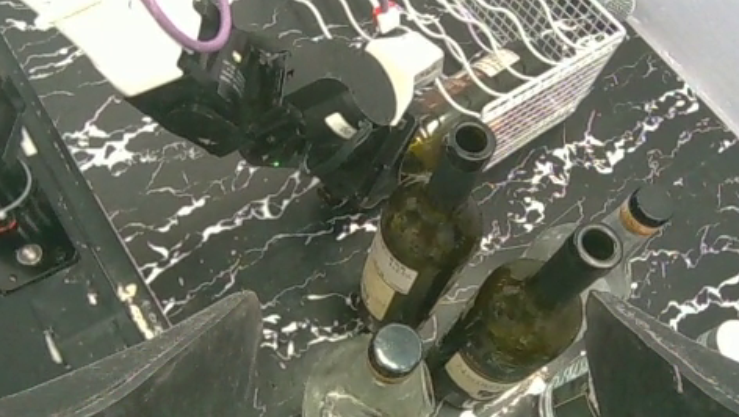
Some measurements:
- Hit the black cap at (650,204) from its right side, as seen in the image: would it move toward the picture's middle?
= yes
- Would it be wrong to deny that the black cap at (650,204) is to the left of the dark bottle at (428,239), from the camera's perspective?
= no
